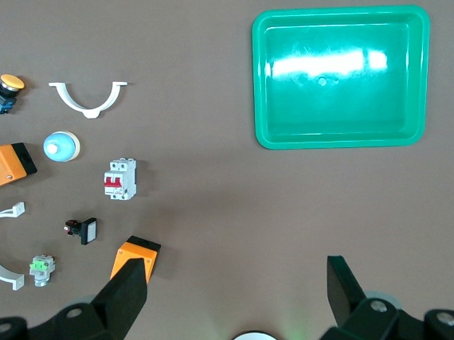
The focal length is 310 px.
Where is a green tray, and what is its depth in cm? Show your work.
Position in the image: (340, 72)
Edge pixels: (254, 80), (426, 74)
Apparent size = √((426 − 254)² + (80 − 74)²) = 172 px
Real size ≈ 33.3 cm
Distance from the camera = focal length × real size / apparent size = 310 × 33.3 / 172 = 60.0 cm
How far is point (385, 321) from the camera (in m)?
0.096
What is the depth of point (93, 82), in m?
0.631
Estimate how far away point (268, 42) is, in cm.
60.9
